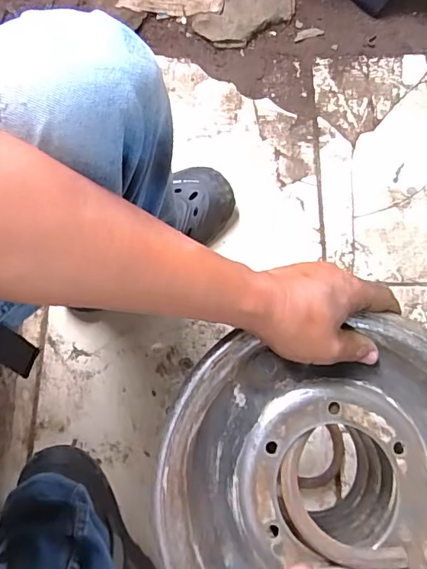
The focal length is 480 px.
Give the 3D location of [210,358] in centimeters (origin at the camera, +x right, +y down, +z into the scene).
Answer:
(-0.2, 5.2, 38.8)

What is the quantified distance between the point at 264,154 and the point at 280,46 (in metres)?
0.205

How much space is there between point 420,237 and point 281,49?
1.278ft

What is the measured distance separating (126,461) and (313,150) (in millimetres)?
521

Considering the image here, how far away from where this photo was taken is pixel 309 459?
26.55 inches

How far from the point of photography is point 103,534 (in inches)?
21.78

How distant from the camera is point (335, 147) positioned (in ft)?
2.406

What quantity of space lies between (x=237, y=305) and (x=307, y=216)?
17.12 inches

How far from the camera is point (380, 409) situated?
393mm

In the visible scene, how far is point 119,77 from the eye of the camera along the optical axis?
0.268 metres

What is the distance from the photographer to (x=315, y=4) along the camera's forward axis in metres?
0.765

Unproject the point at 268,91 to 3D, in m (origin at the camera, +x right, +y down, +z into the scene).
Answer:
(0.094, -0.329, 0.755)

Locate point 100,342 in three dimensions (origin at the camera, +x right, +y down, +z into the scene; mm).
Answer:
(-158, 71, 703)

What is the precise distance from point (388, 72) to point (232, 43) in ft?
0.888

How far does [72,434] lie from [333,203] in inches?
19.35

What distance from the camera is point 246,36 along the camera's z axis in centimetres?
75.5

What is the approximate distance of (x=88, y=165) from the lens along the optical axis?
0.291 m

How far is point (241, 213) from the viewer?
73.2 cm
